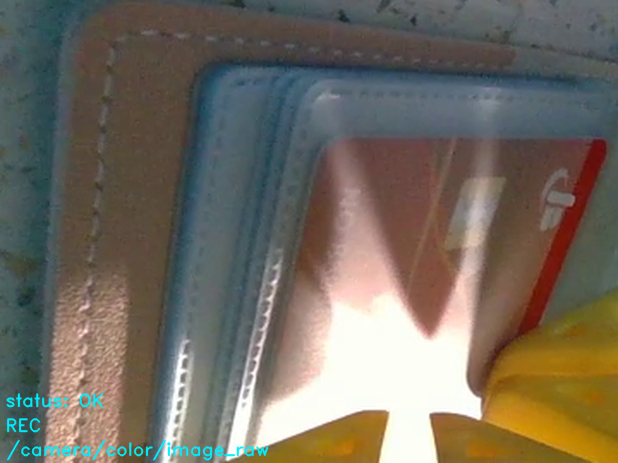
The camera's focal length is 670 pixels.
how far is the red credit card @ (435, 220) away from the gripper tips approximately 3.2 cm
